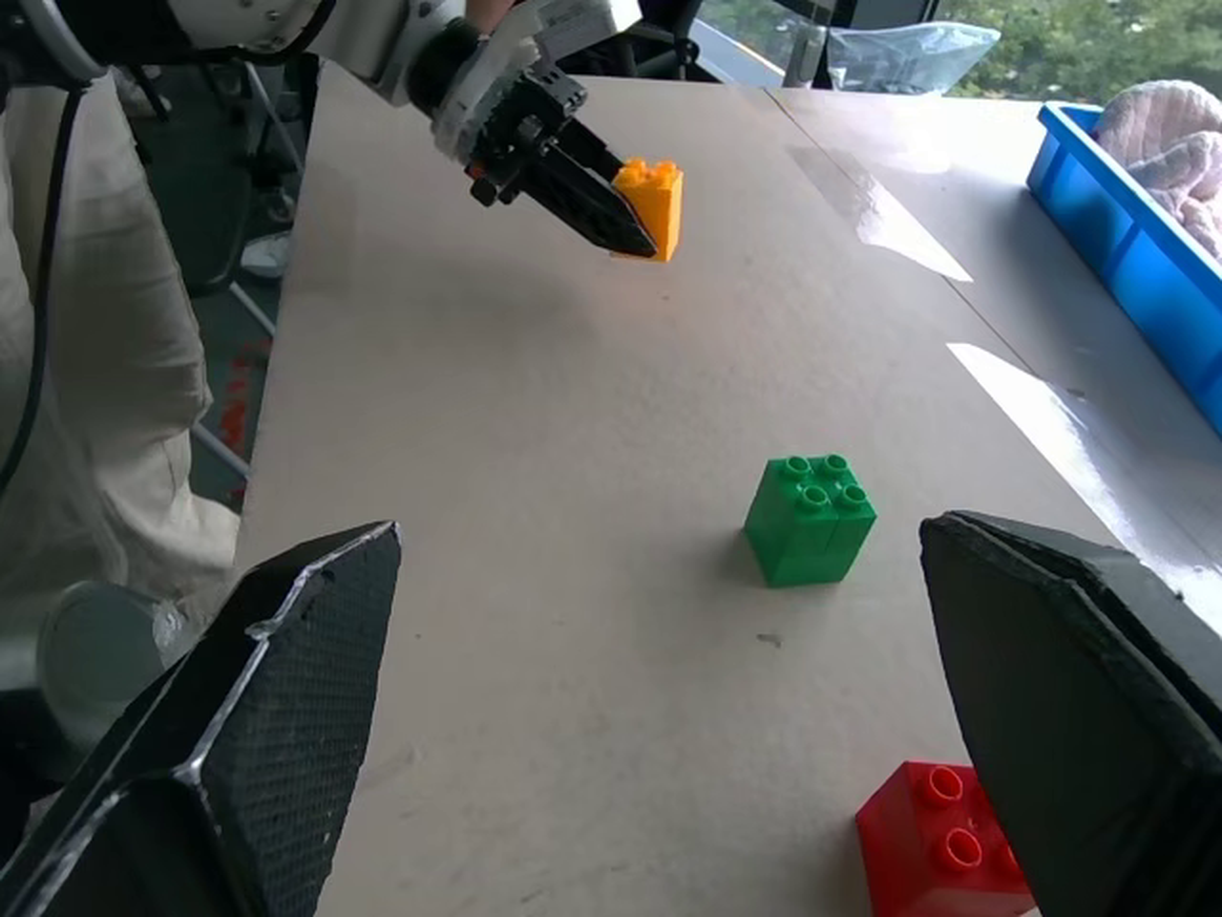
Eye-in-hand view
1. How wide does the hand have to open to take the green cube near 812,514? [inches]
about 1.9 inches
